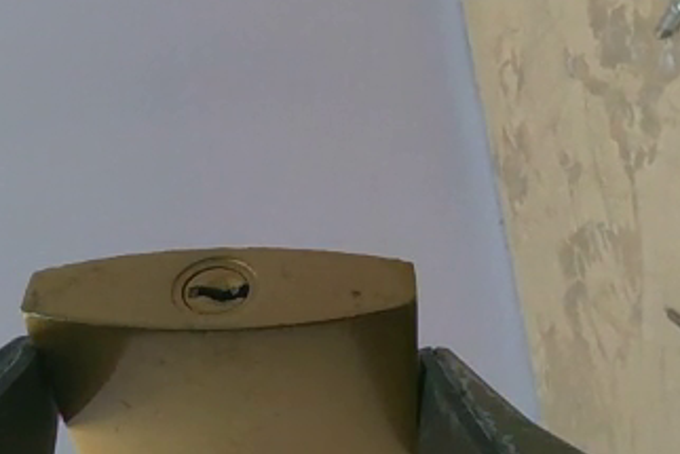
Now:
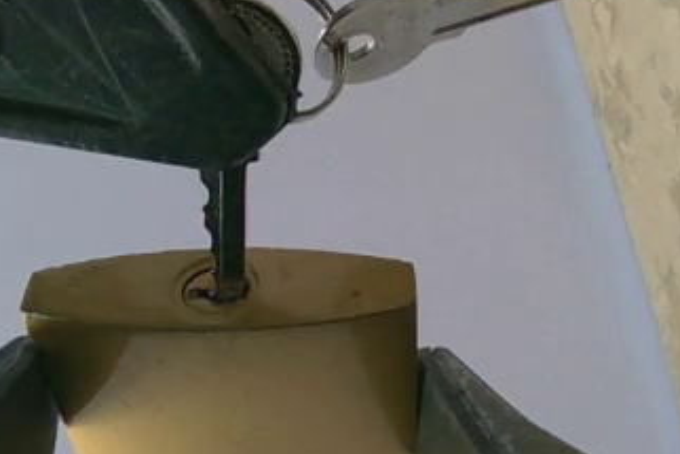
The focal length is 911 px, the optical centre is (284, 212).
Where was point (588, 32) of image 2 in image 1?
[494, 92]
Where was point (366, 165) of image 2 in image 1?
[270, 198]
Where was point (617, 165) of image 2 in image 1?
[510, 222]
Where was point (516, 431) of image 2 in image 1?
on the gripper
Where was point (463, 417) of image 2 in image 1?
on the gripper
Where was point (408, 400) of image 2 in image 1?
on the gripper
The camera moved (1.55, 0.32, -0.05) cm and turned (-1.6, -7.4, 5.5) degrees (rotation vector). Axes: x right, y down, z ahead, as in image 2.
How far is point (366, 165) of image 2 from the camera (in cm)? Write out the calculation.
Match in image 1: (270, 198)
Lens distortion: small
Corrected for the turn = (270, 198) rotated by (1.6, 7.4, -5.5) degrees = (385, 168)
Parallax in x = 385 - 366 = 19 px
Pixels from centre = 385 - 284 = 101 px
Depth = (focal length × move right - pixels from centre × move ahead) / parallax = (911 × 1.55 - 101 × (-0.05)) / 19 = (1412.05 - (-5.05)) / 19 = 1417.1 / 19 = 74.6 cm
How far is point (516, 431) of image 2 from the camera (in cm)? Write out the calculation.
Match in image 1: it moves with the camera, so can't triangulate
Estimated depth ≈ 10.2 cm
